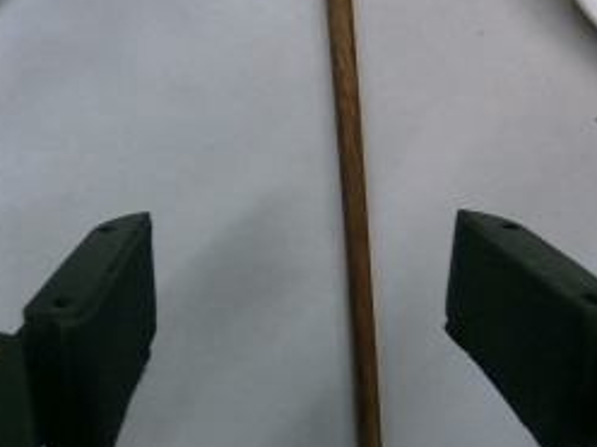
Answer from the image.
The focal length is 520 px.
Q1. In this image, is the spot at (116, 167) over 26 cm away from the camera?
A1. no

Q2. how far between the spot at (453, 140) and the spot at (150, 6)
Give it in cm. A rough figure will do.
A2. 9 cm

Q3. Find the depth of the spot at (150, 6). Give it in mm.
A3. 138 mm

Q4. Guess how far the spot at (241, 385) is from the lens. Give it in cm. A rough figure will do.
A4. 14 cm

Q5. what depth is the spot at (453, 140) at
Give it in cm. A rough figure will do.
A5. 15 cm

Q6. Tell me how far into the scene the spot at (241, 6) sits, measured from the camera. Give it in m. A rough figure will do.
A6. 0.14 m

